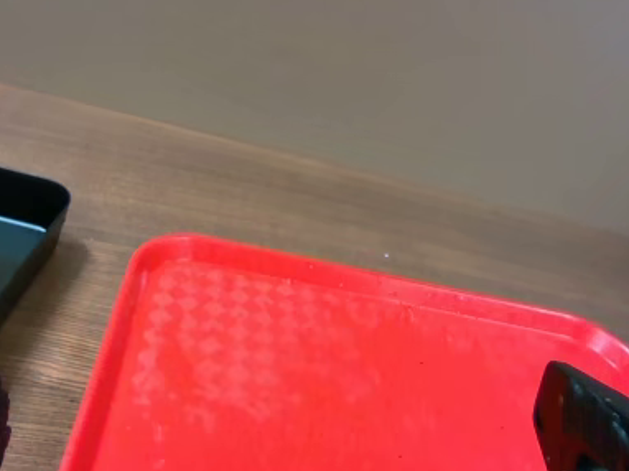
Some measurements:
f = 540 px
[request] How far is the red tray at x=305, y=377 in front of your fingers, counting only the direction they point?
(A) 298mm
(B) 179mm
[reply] (B)
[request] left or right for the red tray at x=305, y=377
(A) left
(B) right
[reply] (B)
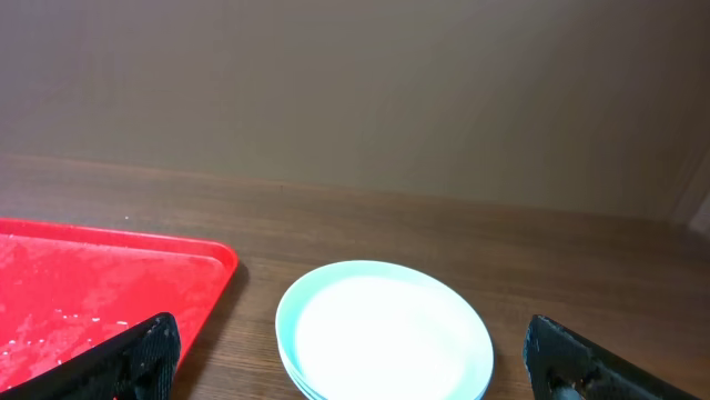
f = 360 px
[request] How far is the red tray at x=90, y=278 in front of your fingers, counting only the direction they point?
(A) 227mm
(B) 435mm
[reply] (A)
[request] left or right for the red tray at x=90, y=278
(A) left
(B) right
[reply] (A)
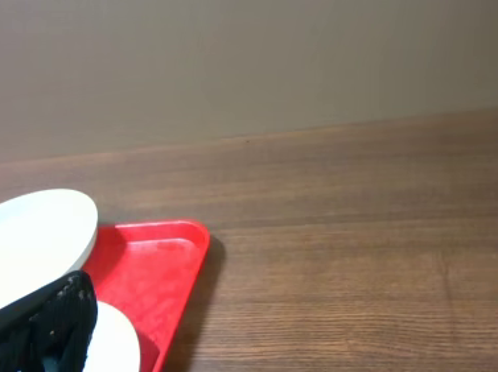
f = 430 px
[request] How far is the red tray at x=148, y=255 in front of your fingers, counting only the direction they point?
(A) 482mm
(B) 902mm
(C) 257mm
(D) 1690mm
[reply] (C)
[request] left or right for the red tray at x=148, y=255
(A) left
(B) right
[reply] (A)
